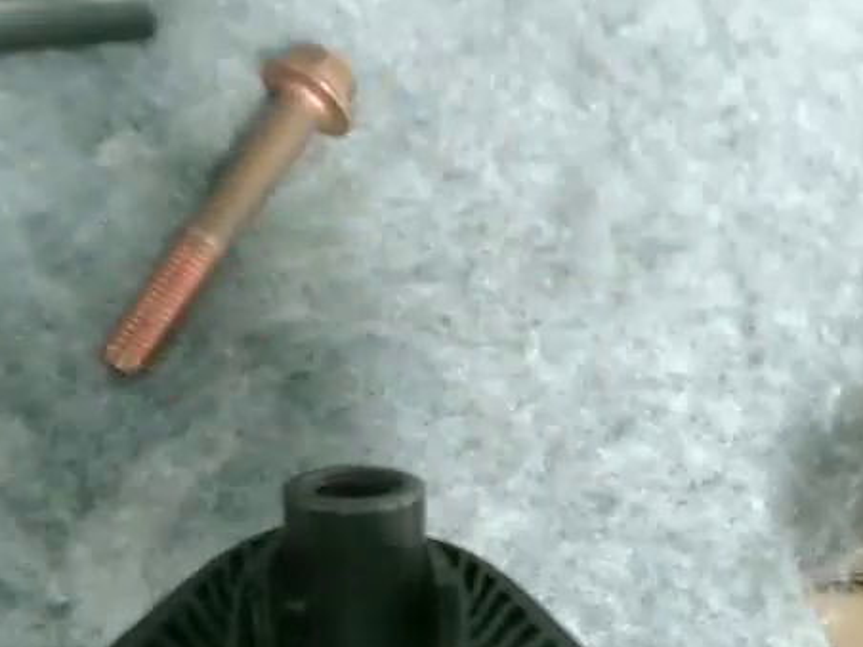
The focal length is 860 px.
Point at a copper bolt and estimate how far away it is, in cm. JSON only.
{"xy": [308, 81], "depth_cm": 16.3}
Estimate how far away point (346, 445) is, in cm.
16.3
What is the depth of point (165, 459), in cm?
15.4
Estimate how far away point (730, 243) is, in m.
0.195
